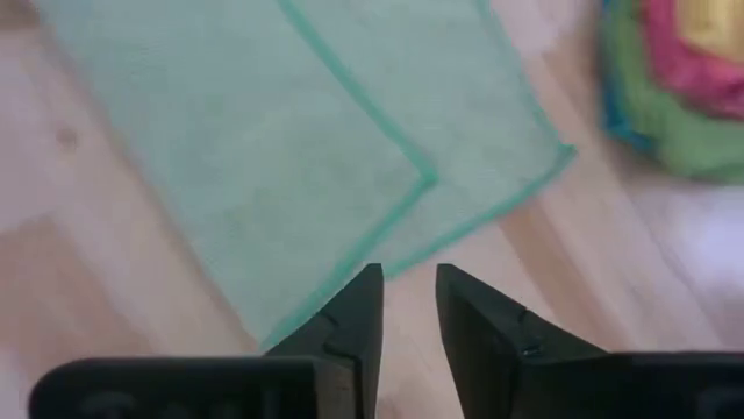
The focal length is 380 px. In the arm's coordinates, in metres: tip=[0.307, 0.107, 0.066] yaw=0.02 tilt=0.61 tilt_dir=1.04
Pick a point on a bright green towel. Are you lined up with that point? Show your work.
Bright green towel: pixel (699, 140)
Going straight down, the gripper lands at: (336, 272)
Offset right in the picture ≈ 0.233 m
Offset up in the picture ≈ 0.085 m
Picture right, in the arm's axes = (cos(yaw), sin(yaw)) = (cos(0.02), sin(0.02)) = (1.000, 0.020)
Picture up, in the arm's axes = (-sin(yaw), cos(yaw)) = (-0.020, 1.000)
Move = offset right · picture right + offset up · picture up = 0.233 · (1.000, 0.020) + 0.085 · (-0.020, 1.000) = (0.231, 0.090) m
New position = tip + move = (0.307, 0.107) + (0.231, 0.090) = (0.538, 0.197) m
Length of the move = √(0.231² + 0.090²) = 0.248 m
Lined up (within 0.02 m)? 0.248 ≥ 0.02, so no
